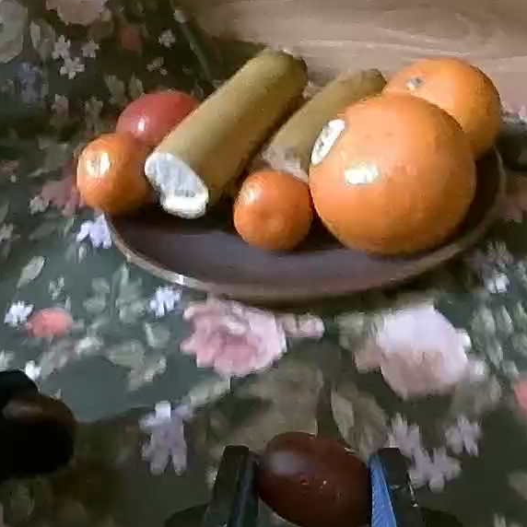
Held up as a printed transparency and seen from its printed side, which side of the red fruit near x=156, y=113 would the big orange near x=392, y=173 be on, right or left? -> right
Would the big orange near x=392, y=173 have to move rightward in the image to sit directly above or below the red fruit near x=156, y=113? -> no
